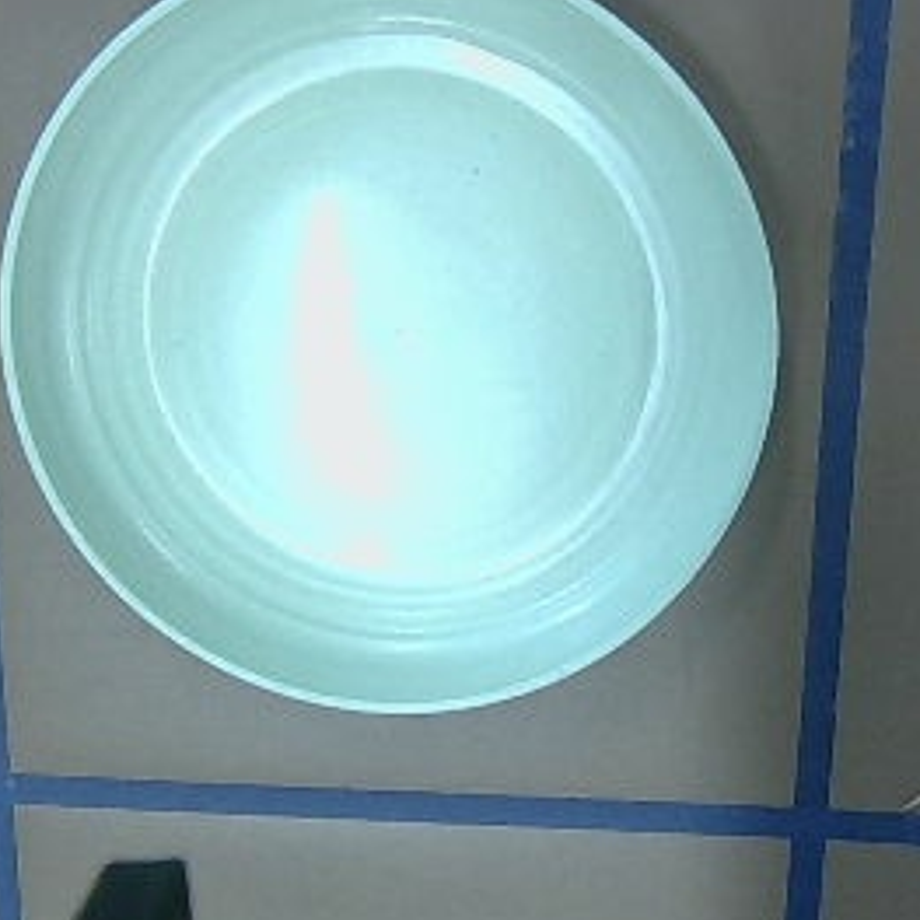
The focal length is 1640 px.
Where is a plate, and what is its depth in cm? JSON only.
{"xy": [390, 288], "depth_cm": 42.7}
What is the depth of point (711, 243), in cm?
41.0
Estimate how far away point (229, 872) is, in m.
0.48
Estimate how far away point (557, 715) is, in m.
0.46
